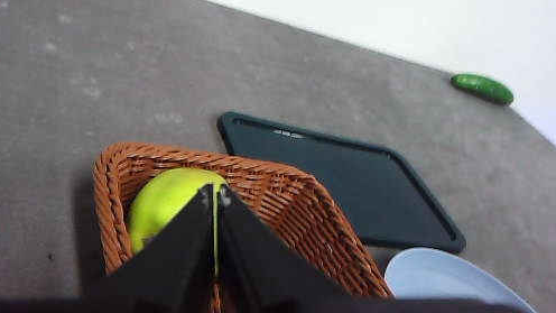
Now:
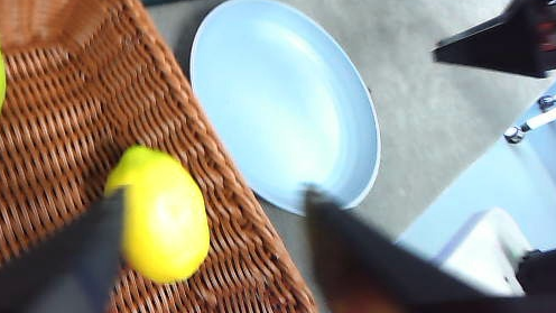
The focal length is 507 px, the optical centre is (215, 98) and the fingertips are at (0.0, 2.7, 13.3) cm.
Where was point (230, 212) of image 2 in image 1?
out of view
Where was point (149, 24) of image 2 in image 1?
[350, 229]
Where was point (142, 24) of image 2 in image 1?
[345, 228]
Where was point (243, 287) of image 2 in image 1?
out of view
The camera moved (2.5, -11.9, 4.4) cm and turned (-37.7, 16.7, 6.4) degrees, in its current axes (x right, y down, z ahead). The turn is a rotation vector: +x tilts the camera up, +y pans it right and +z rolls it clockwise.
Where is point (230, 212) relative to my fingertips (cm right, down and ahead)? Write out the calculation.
In image 1: out of view, so can't triangulate
Depth: about 31.4 cm
Right of the camera = (x - centre x) * depth / focal length = (230 - 215) * 31.4 / 507 = 0.9 cm
Down from the camera = (y - centre y) * depth / focal length = (212 - 98) * 31.4 / 507 = 7.1 cm
From the fingertips = (right, down, depth) - fingertips = (0.9, 7.1, 31.4) - (0.0, 2.7, 13.3) = (0.9, 4.4, 18.1) cm
Would closing now pinch that exact spot? no
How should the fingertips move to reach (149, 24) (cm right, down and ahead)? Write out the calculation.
In image 1: (350, 229)
Lens distortion: small
Without the rotation = (350, 229) rotated by (37.7, -16.7, -6.4) degrees = (192, -128)
Disparity in y = -128 - 24 = -152 px
Pixels from centre = -128 - 98 = -226 px
Depth = (focal length * move down - pixels from centre * move ahead) / disparity = (507 * (-11.9) - (-226) * 4.4) / (-152) = (-6033.3 - (-994.4)) / (-152) = -5038.9 / (-152) = 33.2 cm
Right of the camera = (x - centre x) * depth / focal length = (149 - 215) * 33.2 / 507 = -4.3 cm
Down from the camera = (y - centre y) * depth / focal length = (24 - 98) * 33.2 / 507 = -4.8 cm
From the fingertips = (right, down, depth) - fingertips = (-4.3, -4.8, 33.2) - (0.0, 2.7, 13.3) = (-4.3, -7.5, 19.9) cm
Would closing now pinch that exact spot? no
